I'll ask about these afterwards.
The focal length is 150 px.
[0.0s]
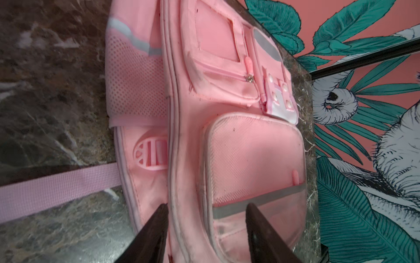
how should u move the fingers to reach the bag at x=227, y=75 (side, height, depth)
Right by 3.0 cm / up by 5.9 cm / forward by 13.2 cm
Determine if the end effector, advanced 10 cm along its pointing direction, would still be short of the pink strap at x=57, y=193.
No
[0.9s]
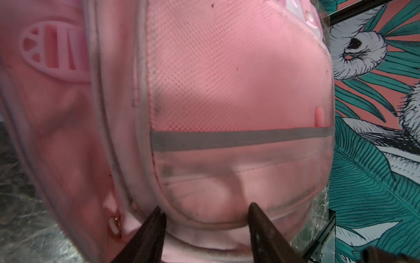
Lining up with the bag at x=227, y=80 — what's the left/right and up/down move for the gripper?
Right by 1.4 cm / up by 7.2 cm
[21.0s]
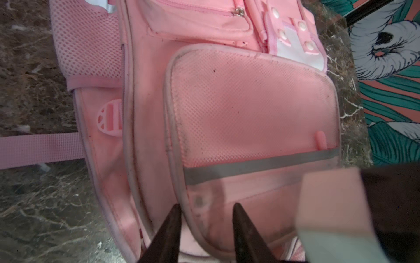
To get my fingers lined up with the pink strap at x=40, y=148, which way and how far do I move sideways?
Left by 15.5 cm
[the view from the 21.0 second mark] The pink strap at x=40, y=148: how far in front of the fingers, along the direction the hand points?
5.7 cm
